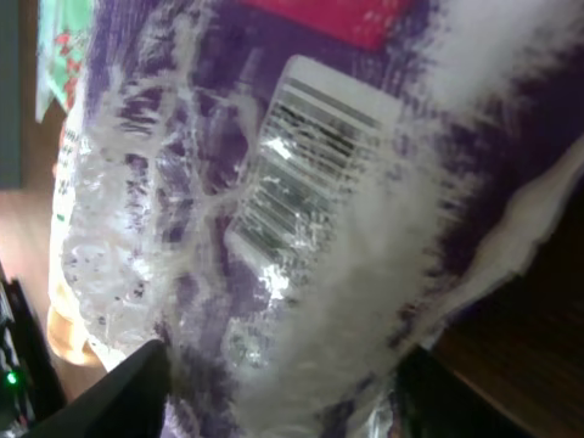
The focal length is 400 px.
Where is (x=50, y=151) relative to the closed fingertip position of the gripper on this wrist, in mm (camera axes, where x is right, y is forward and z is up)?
(-231, 278, 100)

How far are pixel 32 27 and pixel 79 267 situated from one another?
392mm

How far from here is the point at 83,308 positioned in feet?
0.388

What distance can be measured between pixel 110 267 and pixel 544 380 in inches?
4.40

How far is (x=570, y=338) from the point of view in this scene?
3.27 inches

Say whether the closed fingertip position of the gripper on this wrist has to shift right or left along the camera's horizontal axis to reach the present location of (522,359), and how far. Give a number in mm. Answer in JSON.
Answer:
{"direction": "right", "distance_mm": 56}

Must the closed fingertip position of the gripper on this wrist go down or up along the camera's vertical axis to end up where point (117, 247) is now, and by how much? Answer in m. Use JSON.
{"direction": "up", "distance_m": 0.026}

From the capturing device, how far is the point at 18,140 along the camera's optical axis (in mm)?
465

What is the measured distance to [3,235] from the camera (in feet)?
2.103

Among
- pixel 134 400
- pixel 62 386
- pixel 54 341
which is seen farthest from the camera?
pixel 62 386

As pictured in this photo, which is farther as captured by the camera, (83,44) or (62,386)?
(62,386)

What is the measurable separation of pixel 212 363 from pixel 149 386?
0.045ft

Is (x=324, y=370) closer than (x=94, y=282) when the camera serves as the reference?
Yes

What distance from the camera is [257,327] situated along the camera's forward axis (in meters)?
0.081

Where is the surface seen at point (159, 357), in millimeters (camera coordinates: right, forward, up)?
(-30, 88, -31)

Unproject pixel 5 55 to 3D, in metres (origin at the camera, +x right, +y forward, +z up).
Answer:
(-0.314, 0.414, 0.180)

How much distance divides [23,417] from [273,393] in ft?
1.674

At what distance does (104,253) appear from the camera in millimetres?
113

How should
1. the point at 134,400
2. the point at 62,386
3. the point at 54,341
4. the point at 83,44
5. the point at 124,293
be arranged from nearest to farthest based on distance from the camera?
the point at 134,400, the point at 124,293, the point at 83,44, the point at 54,341, the point at 62,386

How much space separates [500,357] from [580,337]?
0.67 inches

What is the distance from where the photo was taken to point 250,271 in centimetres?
8.3

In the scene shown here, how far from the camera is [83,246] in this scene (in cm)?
12.0

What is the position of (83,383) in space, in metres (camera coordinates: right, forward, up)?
(-0.196, 0.361, -0.155)

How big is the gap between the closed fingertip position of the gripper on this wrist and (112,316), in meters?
0.049

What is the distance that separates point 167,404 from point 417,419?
5.7cm

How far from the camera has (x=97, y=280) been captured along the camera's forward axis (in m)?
0.114

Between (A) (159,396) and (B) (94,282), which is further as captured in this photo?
(B) (94,282)
